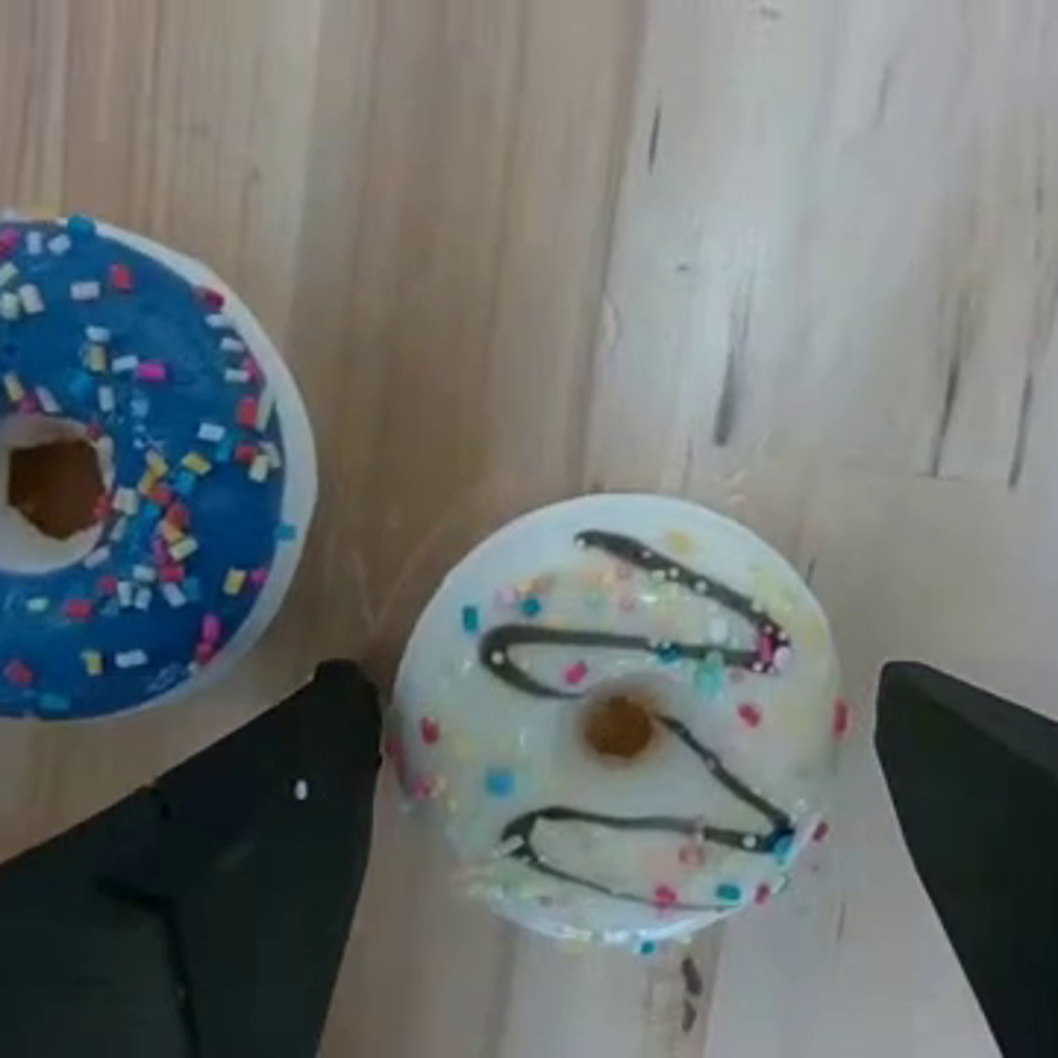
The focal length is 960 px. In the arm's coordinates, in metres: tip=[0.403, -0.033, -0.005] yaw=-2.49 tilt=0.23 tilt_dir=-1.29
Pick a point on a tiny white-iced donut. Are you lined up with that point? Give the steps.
Tiny white-iced donut: at (627, 715)
Going straight down, the gripper lands at: (633, 697)
Error right in the image ≈ -0.003 m
Error up in the image ≈ 0.001 m
Image right, in the arm's axes = (cos(yaw), sin(yaw)) = (cos(-2.49), sin(-2.49)) = (-0.795, -0.606)
Image up, in the arm's axes = (-sin(yaw), cos(yaw)) = (0.606, -0.795)
Move = error right * image right + error up * image up = -0.003 * (-0.795, -0.606) + 0.001 * (0.606, -0.795) = (0.003, 0.001) m
Target = tip + move = (0.403, -0.033) + (0.003, 0.001) = (0.406, -0.032) m
Length of the move = sqrt(0.003^2 + 0.001^2) = 0.003 m
Lined up (within 0.02 m)? 0.003 < 0.02, so yes
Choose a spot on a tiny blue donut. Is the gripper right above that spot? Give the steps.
Tiny blue donut: at (30, 339)
Going straight down, the gripper lands at: (633, 697)
Error right in the image ≈ -0.058 m
Error up in the image ≈ 0.038 m
Image right, in the arm's axes = (cos(yaw), sin(yaw)) = (cos(-2.49), sin(-2.49)) = (-0.795, -0.606)
Image up, in the arm's axes = (-sin(yaw), cos(yaw)) = (0.606, -0.795)
Move = error right * image right + error up * image up = -0.058 * (-0.795, -0.606) + 0.038 * (0.606, -0.795) = (0.069, 0.005) m
Target = tip + move = (0.403, -0.033) + (0.069, 0.005) = (0.472, -0.028) m
Length of the move = sqrt(0.069^2 + 0.005^2) = 0.069 m
Lined up (within 0.02 m)? 0.069 >= 0.02, so no
